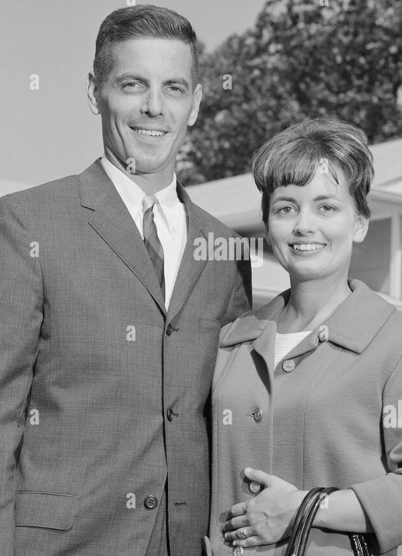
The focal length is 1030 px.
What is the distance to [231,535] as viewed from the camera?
2954 millimetres

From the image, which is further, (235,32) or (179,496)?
(235,32)

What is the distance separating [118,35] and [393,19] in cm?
3466

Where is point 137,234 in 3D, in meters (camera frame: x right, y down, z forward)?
(-0.20, -0.14, 3.28)

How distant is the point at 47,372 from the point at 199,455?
1.75ft

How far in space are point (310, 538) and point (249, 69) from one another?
113 feet

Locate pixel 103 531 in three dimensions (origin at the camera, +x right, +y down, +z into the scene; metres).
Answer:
(-0.28, 0.74, 3.01)

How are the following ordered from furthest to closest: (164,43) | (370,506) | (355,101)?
(355,101) → (164,43) → (370,506)

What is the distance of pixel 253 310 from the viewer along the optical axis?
3430mm

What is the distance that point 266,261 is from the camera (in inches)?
569

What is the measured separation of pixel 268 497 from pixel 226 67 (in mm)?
33811

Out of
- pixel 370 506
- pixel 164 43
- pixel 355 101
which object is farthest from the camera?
pixel 355 101

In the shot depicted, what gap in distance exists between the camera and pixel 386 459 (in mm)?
2909

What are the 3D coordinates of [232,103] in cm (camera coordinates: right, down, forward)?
(105, -580, 3415)

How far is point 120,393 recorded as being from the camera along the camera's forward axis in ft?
9.97

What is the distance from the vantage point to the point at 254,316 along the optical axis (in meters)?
3.31

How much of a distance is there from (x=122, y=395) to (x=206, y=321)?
1.40 ft

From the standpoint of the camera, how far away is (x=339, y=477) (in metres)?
2.87

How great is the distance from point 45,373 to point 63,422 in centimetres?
15

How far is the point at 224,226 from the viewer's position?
12.1 ft

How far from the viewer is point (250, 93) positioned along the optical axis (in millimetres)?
34700

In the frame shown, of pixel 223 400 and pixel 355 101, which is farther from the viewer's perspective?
pixel 355 101

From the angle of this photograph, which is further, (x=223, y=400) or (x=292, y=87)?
(x=292, y=87)
